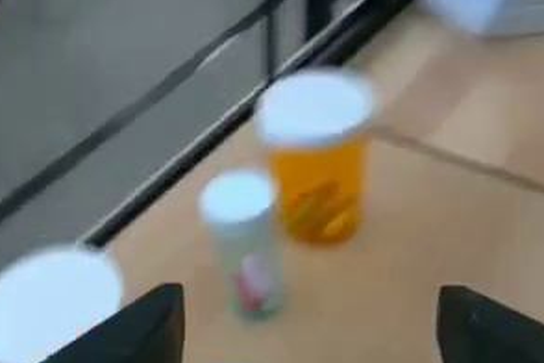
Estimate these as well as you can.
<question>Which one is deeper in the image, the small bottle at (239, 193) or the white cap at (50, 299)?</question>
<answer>I think the small bottle.</answer>
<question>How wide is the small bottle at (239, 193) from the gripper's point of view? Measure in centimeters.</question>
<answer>Around 2.2 centimeters, I'd say.</answer>
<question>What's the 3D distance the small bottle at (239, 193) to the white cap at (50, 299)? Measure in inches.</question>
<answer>Roughly 2.8 inches.</answer>
